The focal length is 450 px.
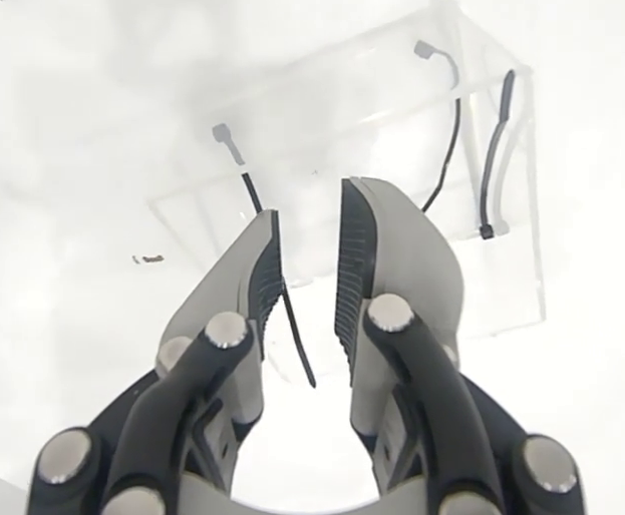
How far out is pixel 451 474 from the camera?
0.218 ft

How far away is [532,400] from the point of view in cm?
27.3

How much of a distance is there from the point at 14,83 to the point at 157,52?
44mm

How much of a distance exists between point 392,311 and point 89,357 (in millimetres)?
188

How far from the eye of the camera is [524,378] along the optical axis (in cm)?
25.6

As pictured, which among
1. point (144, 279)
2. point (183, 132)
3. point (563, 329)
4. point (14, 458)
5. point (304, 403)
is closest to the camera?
point (183, 132)

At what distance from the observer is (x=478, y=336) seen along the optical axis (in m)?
0.23

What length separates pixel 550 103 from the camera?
0.14 m

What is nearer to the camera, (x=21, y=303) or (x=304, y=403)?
(x=21, y=303)

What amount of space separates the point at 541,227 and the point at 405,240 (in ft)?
0.35

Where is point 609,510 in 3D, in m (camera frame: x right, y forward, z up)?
(0.247, 0.404, -0.207)

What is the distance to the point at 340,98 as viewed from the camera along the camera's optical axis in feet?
0.44

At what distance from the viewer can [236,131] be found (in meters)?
0.14

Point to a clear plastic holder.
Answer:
(509, 278)

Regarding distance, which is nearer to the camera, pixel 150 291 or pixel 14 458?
pixel 150 291

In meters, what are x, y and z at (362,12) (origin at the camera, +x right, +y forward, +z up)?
(0.014, 0.117, 0.069)

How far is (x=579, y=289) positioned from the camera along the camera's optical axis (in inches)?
8.06

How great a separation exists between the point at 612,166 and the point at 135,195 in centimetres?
17.1
